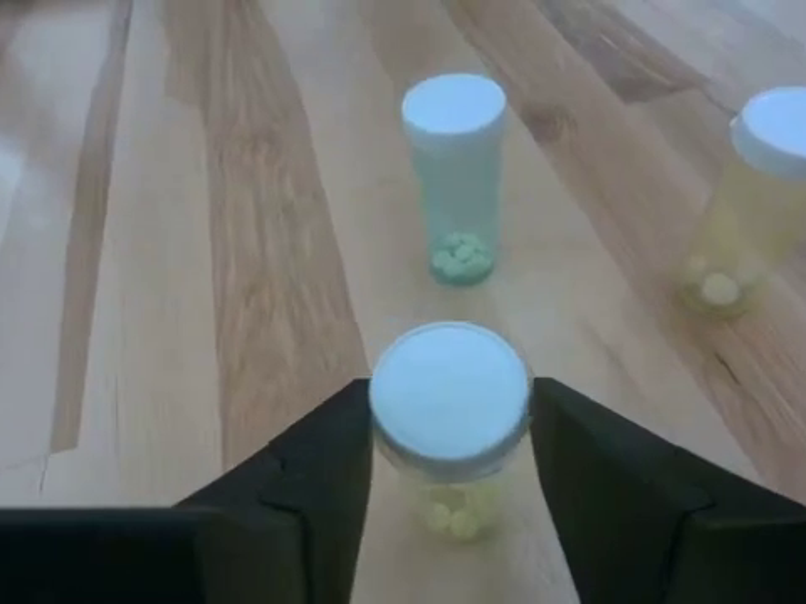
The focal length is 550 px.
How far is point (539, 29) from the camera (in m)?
0.27
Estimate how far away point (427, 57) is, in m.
0.27
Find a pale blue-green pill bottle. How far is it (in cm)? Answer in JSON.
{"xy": [454, 103], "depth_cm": 13.8}
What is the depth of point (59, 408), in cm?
17.0
